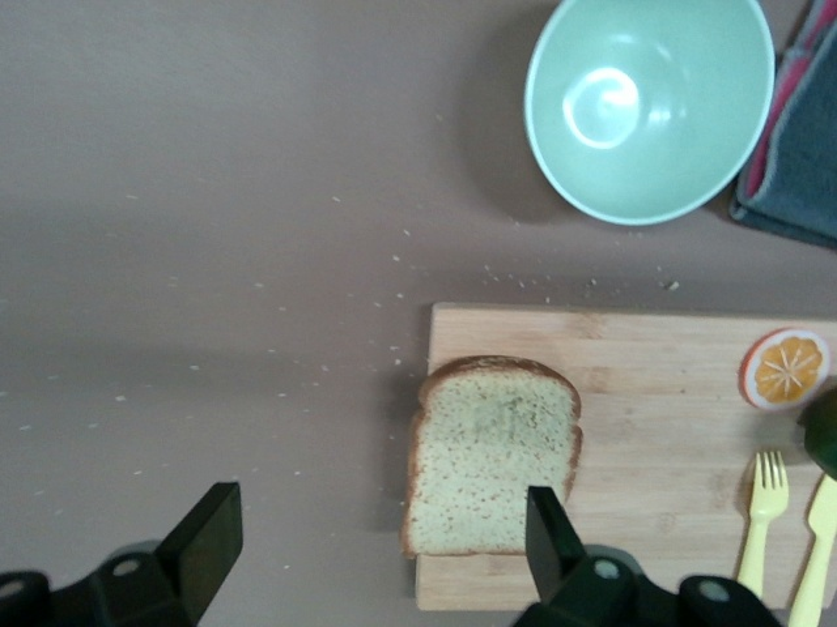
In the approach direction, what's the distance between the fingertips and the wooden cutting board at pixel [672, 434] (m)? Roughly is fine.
0.17 metres.
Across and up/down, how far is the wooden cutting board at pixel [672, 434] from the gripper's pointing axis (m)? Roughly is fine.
0.18 metres right, 0.04 metres down.
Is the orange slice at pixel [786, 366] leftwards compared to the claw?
Nope.
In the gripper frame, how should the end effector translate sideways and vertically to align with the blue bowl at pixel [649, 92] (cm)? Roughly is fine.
14 centimetres right, 17 centimetres up.
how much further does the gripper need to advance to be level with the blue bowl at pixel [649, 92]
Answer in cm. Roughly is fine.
13 centimetres.
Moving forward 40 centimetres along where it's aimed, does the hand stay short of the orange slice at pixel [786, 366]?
Nope.
